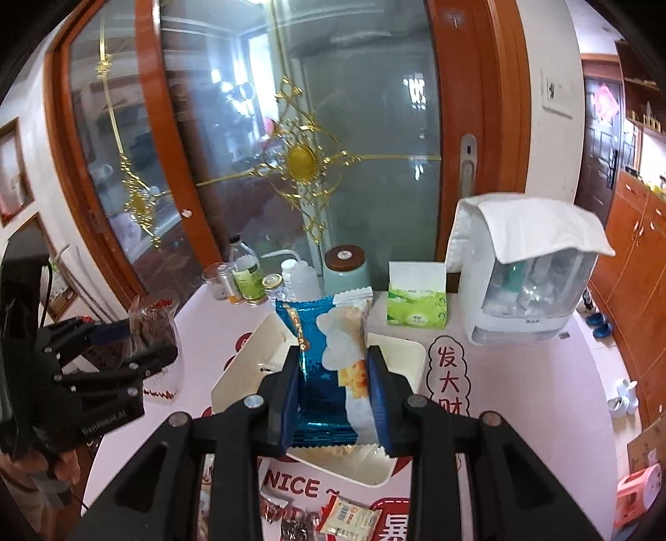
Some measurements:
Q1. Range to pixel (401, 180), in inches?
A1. About 19.0 in.

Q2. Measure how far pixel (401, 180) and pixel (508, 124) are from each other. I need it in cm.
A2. About 26.0 cm.

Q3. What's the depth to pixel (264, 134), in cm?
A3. About 45.9 cm.

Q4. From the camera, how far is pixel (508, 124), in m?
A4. About 0.315 m.

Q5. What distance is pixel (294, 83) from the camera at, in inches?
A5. About 14.9 in.

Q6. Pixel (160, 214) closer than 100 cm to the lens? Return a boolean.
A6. True

